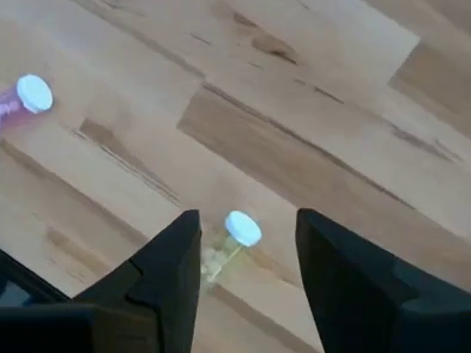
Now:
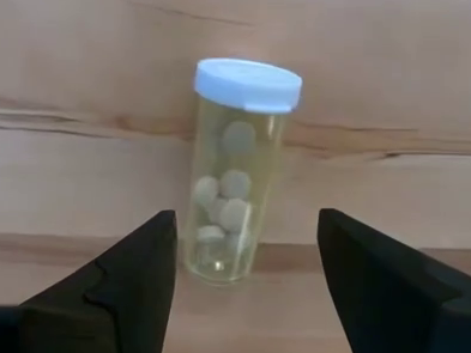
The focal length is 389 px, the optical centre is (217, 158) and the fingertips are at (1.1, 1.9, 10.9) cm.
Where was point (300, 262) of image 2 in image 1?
[228, 300]
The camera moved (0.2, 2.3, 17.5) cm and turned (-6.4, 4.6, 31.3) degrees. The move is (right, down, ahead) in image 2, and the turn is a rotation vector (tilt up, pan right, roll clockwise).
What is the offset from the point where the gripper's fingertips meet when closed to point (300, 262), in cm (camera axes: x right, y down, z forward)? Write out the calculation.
In image 1: (228, 300)
Lens distortion: small
Corrected for the turn = (228, 300) rotated by (6.4, -4.6, -31.3) degrees = (257, 237)
Parallax in x = 257 - 300 = -43 px
Pixels from centre = 257 - 217 = 40 px
Depth = (focal length * move right - pixels from centre * move ahead) / parallax = (389 * 0.2 - 40 * 17.5) / (-43) = (77.8 - 700) / (-43) = -622.2 / (-43) = 14.5 cm
Right of the camera = (x - centre x) * depth / focal length = (300 - 217) * 14.5 / 389 = 3.1 cm
Down from the camera = (y - centre y) * depth / focal length = (262 - 158) * 14.5 / 389 = 3.9 cm
From the fingertips = (right, down, depth) - fingertips = (3.1, 3.9, 14.5) - (1.1, 1.9, 10.9) = (2.0, 2.0, 3.6) cm
Between the fingers? no
